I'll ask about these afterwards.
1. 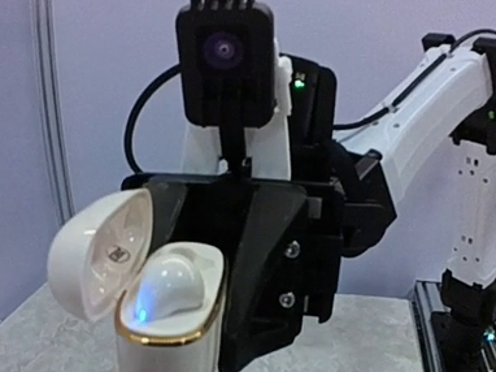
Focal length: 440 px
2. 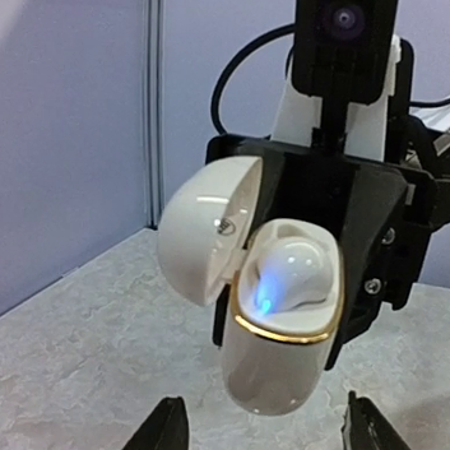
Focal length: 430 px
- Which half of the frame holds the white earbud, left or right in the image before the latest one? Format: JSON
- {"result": "left"}
